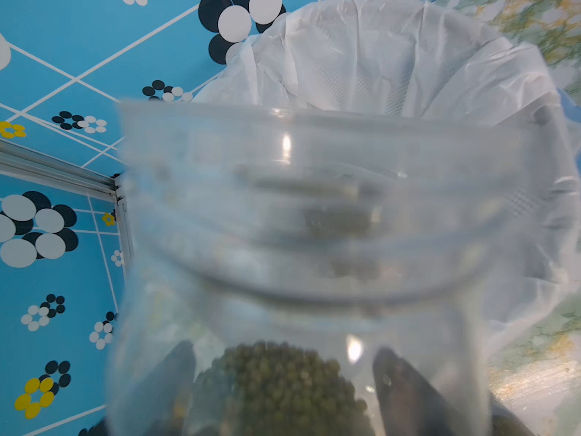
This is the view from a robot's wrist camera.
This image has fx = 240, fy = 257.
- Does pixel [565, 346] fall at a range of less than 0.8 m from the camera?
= Yes
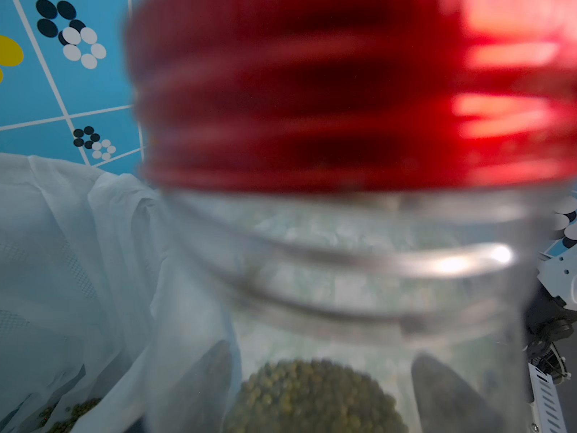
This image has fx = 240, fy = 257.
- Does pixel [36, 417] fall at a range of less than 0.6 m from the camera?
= Yes
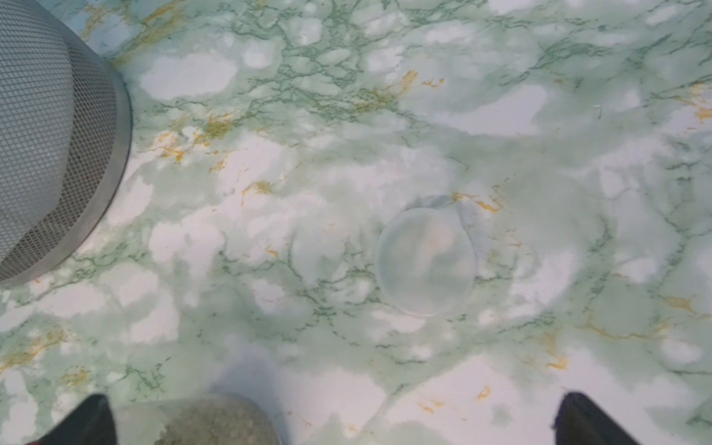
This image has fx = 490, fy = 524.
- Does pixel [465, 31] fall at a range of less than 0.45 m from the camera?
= Yes
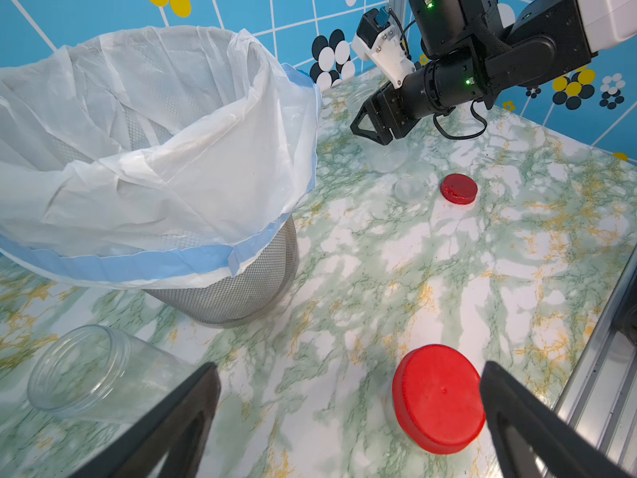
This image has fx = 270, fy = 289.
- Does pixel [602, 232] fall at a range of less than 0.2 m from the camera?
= No
